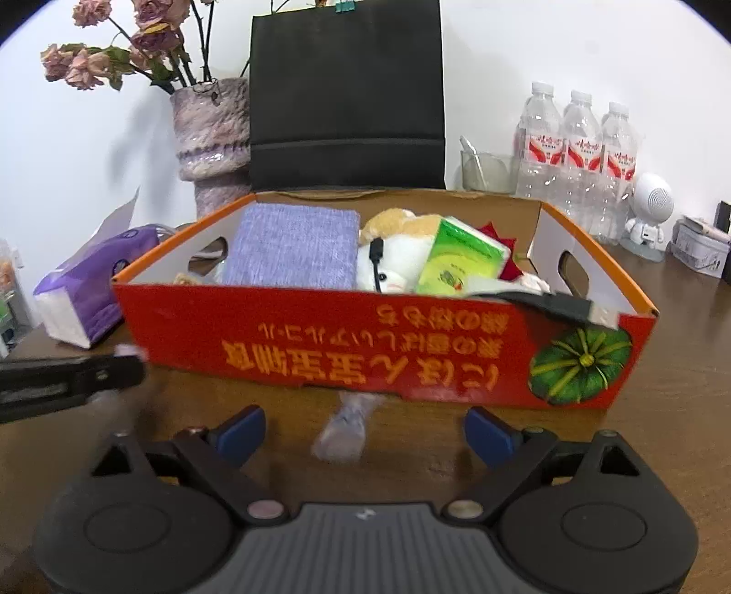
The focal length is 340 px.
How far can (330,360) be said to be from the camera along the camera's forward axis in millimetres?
178

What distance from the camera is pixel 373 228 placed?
0.31 metres

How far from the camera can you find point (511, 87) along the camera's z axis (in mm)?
372

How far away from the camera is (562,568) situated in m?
0.04

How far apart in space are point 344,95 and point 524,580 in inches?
17.68

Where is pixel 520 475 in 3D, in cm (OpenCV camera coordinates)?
(3.5, 3.3, 6.6)

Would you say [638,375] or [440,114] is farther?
[440,114]

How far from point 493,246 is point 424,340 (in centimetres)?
9.0

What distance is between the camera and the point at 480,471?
14.8 centimetres

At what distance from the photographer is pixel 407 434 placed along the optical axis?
170 millimetres

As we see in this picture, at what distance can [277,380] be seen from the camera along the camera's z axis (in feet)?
0.65

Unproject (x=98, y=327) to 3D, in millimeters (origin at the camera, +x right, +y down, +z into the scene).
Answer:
(-249, -2, 245)

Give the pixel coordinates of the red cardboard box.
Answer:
(320, 343)

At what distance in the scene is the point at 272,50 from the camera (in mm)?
318

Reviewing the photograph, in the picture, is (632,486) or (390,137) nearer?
(632,486)

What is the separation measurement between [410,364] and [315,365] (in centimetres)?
5.1

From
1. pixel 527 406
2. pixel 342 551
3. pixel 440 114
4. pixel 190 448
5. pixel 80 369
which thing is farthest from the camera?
pixel 440 114

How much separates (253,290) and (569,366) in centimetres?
16.3
